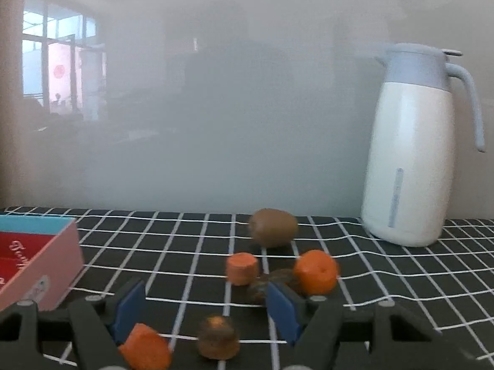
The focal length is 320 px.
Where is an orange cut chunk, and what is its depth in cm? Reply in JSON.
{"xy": [146, 348], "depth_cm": 18.8}
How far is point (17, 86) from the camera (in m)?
0.48
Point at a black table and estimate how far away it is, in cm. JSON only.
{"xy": [466, 303], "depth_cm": 23.2}
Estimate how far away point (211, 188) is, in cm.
49.6
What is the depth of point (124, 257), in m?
0.35
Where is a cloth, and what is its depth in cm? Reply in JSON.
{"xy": [376, 276], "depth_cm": 29.0}
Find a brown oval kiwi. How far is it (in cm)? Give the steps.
Position in the image: (273, 227)
Opposite edges: (248, 232), (298, 226)
Apparent span = sqrt((298 - 248)^2 + (232 - 226)^2) = 50 px
Physical span: about 5.9 cm
Depth = focal length * physical span / apparent span = 320 * 5.9 / 50 = 37.8 cm
